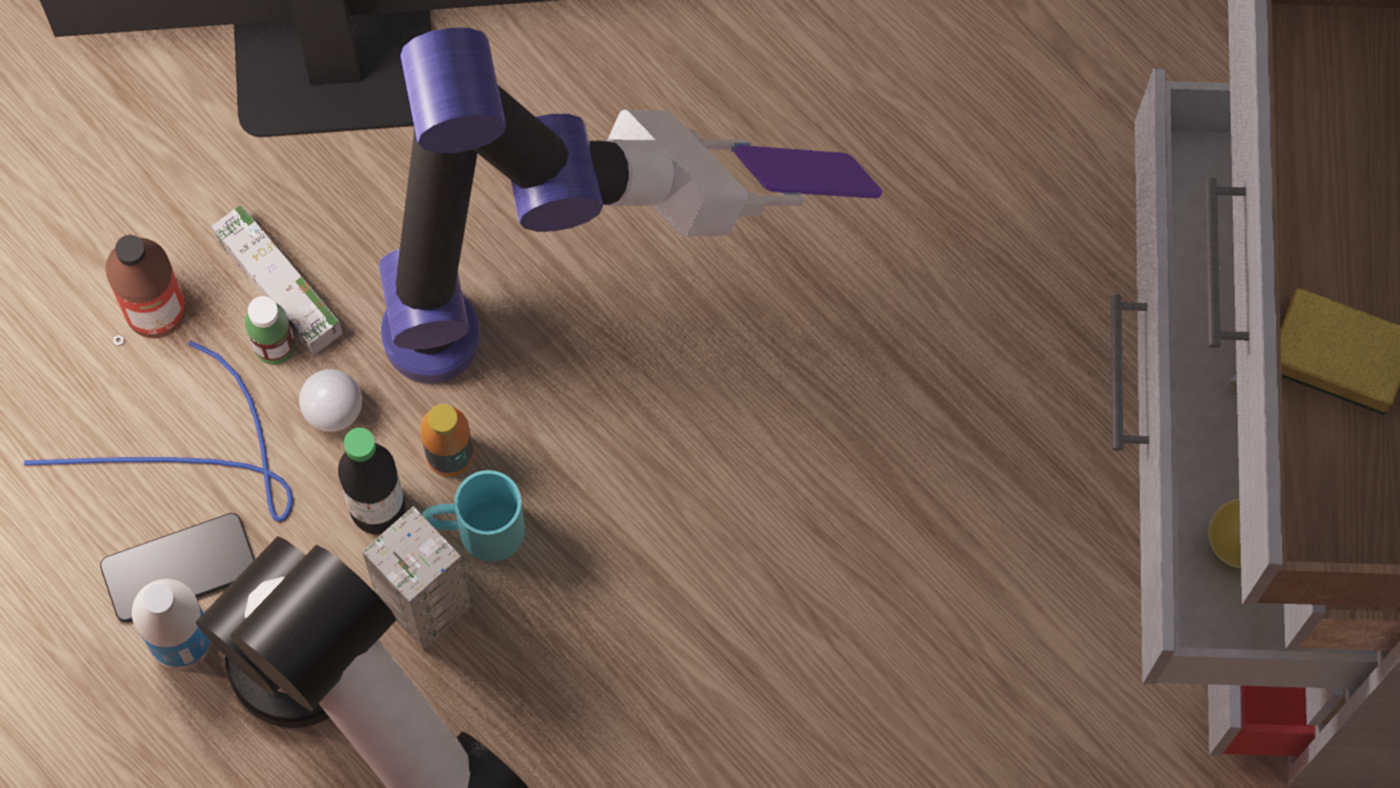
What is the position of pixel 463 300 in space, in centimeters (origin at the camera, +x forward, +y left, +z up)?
(347.4, 24.8, 9.8)

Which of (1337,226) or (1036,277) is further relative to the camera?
(1036,277)

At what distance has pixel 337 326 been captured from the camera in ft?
11.723

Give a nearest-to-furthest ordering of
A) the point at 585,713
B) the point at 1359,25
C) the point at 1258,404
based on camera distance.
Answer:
the point at 1258,404, the point at 1359,25, the point at 585,713

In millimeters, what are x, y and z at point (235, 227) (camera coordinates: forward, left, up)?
(3598, 505, 181)

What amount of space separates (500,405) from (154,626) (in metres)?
0.461

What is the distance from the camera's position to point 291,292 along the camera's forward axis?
3575mm

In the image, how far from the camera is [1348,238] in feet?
9.779

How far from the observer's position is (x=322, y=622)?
10.195 feet

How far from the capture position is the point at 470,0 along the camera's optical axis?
3.573 m

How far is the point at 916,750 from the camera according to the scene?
3.465 meters

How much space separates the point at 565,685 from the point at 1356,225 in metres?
0.998

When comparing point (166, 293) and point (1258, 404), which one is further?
point (166, 293)

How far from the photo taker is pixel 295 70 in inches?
145.27

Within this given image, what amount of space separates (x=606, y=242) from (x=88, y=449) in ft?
1.982

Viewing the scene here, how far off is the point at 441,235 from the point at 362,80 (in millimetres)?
501

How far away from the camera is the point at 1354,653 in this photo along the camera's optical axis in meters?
3.064

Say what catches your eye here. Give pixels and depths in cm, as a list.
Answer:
- phone (808, 172): 337.1 cm
